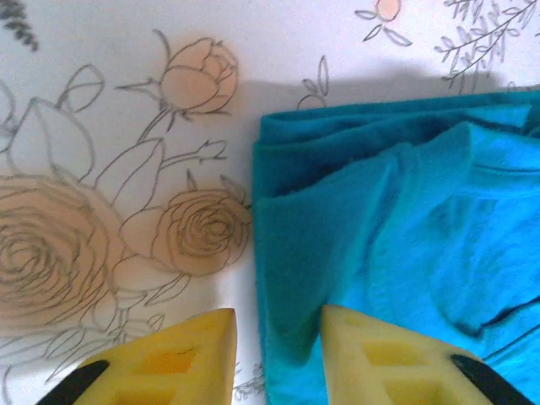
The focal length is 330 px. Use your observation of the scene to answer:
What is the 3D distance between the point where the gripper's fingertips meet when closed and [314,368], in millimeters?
30

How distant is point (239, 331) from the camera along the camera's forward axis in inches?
4.20

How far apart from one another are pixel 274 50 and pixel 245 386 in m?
0.109

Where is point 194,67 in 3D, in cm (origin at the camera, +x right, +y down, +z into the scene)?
(-1.8, -3.1, 7.6)

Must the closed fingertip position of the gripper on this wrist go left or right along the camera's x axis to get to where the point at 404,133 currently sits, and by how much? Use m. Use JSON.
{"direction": "right", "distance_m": 0.040}

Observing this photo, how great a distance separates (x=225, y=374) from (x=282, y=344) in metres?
0.026

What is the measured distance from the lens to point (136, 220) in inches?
3.21

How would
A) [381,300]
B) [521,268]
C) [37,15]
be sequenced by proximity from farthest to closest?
1. [521,268]
2. [381,300]
3. [37,15]

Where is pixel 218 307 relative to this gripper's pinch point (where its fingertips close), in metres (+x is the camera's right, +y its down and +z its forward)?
(-0.019, -0.002, 0.007)

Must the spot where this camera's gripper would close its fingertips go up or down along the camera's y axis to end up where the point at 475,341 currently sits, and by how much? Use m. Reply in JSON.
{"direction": "down", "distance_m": 0.030}

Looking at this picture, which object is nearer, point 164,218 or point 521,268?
point 164,218

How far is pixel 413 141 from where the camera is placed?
10.6 cm

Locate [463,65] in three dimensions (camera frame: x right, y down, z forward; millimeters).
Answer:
(65, -47, 111)

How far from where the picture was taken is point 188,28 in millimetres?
73

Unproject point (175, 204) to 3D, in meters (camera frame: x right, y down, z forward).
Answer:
(-0.025, 0.000, 0.085)

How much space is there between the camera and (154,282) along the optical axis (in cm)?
8.9

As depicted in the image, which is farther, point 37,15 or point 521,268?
point 521,268

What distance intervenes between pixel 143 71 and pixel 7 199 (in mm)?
40

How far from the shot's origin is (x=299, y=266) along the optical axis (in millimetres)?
96

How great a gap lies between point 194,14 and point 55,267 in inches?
2.62

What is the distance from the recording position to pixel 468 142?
0.106m

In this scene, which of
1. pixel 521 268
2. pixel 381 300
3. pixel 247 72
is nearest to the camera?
pixel 247 72

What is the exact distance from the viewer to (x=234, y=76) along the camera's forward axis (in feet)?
0.264

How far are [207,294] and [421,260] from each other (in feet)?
0.254

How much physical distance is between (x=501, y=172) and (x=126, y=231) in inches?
5.30

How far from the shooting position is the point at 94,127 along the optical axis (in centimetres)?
7.1

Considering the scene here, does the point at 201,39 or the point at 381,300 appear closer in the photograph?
the point at 201,39
